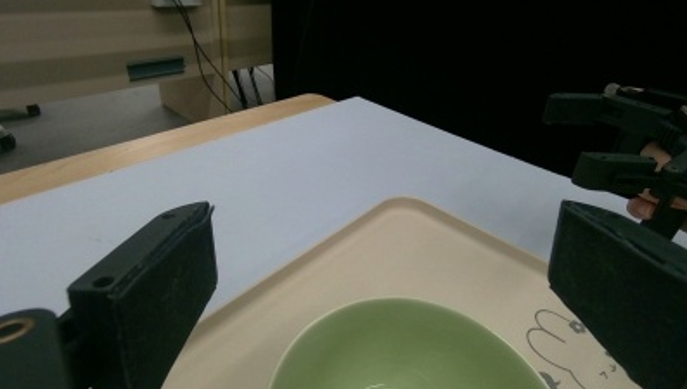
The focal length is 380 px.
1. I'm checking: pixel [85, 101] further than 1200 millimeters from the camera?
yes
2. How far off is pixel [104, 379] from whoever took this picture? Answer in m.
Depth: 0.060 meters.
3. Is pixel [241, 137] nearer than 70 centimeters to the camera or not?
yes
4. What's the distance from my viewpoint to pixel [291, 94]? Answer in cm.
Roughly 142.8 centimeters from the viewpoint.
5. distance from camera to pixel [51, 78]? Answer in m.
Around 1.072 meters.
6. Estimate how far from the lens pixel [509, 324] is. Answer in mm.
It's roughly 263 millimeters from the lens.
